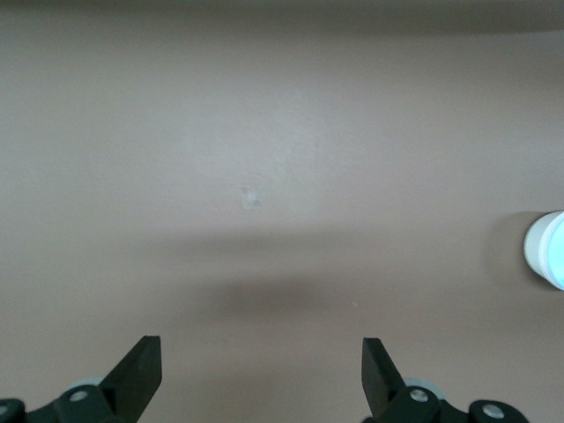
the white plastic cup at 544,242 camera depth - 45.9 cm
